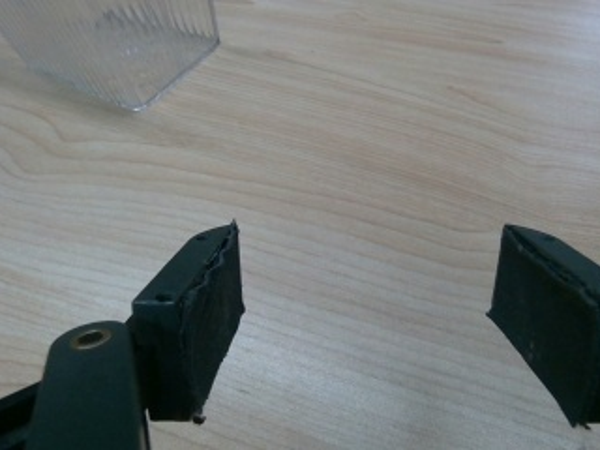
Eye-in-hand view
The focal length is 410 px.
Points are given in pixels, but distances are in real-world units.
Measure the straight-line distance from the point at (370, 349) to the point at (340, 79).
16.1 cm.

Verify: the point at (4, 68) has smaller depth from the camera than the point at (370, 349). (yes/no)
No.

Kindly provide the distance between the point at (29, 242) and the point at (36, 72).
13.1 cm.

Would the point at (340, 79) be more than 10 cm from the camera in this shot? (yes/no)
Yes.

